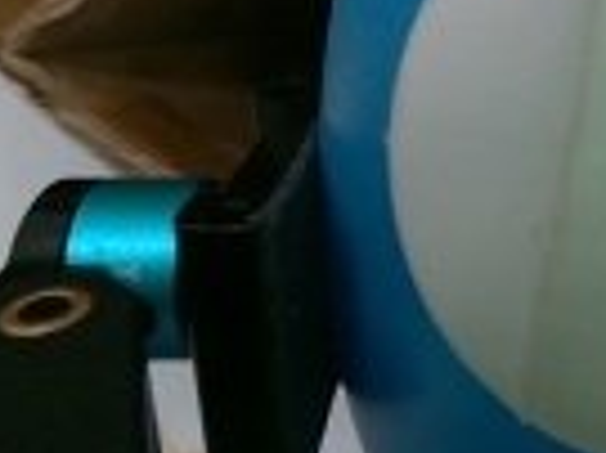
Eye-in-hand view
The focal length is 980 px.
### What's the depth of the spot at pixel 563,47 in this frame? No need to be exact.
61 millimeters.

### Please compute the straight-line distance between the spot at pixel 469,47 and the spot at pixel 303,446. No need to be exact.
43 millimeters.

### distance the spot at pixel 563,47 and the spot at pixel 226,150
No need to be exact.
122 millimeters.

### how far is the spot at pixel 455,213 from the spot at pixel 473,123 in real life
No need to be exact.
7 millimeters.

